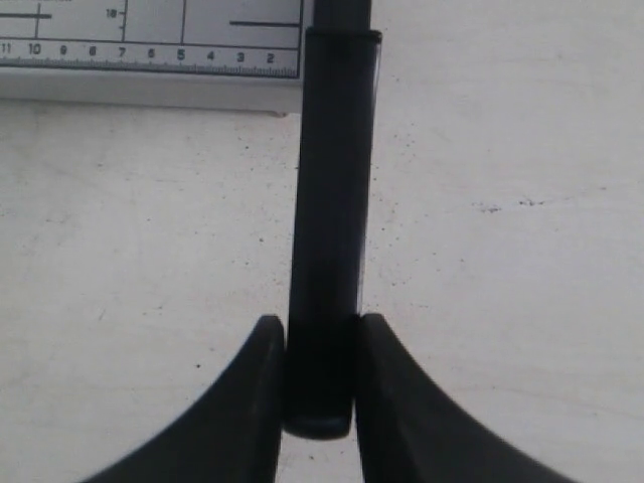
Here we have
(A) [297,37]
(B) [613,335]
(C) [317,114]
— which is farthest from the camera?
(B) [613,335]

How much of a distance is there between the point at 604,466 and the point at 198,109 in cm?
21.0

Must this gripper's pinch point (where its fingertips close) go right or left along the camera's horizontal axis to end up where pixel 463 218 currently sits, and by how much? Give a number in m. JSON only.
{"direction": "right", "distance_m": 0.057}

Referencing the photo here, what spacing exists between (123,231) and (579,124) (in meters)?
0.187

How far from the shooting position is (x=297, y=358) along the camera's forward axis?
0.309 feet

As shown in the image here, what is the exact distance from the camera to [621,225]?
193 millimetres

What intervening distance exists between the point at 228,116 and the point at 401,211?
81mm

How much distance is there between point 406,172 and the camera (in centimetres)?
19.9

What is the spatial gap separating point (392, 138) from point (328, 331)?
0.375 feet

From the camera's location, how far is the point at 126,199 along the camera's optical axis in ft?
0.668

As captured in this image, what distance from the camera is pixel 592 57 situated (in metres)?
0.197

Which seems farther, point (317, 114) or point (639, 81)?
point (639, 81)

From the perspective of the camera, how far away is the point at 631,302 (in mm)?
191

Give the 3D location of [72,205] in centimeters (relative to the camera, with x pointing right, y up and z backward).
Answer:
(-10.2, 0.6, -20.5)

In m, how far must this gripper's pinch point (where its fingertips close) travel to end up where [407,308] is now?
0.083

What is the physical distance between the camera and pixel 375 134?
200 millimetres

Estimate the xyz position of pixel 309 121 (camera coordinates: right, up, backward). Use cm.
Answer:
(-0.2, 2.1, -10.6)

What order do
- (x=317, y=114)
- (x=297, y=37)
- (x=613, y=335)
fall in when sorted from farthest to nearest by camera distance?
(x=613, y=335) → (x=297, y=37) → (x=317, y=114)

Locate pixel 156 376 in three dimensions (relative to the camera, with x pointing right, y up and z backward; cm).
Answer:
(-6.5, -6.2, -19.9)

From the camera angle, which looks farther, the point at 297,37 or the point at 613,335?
the point at 613,335

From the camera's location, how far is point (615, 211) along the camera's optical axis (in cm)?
19.3

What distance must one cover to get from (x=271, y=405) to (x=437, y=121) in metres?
0.149

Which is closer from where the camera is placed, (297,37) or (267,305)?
(297,37)

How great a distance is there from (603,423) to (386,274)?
0.321ft

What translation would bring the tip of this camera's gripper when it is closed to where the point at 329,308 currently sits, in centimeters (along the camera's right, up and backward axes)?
(0.2, 1.3, 1.4)

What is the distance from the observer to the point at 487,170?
0.646 feet

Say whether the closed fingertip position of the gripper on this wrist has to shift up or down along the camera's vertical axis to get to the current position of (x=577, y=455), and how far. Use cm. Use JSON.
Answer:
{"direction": "down", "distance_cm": 5.7}
